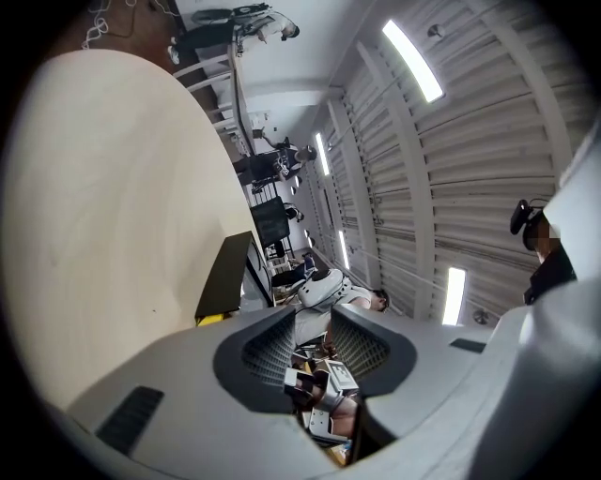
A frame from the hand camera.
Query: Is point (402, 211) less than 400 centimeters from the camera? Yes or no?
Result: yes
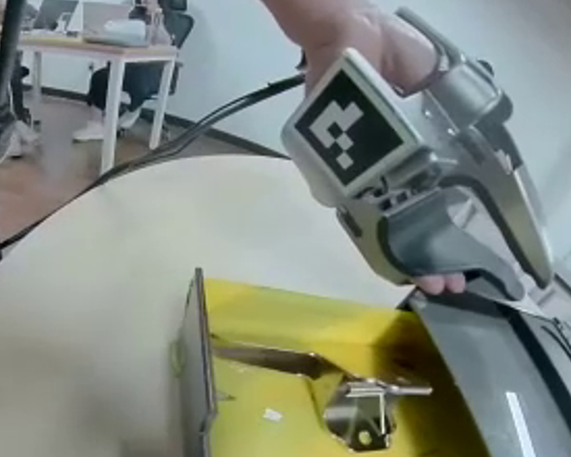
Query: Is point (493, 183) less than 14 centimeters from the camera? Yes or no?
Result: no
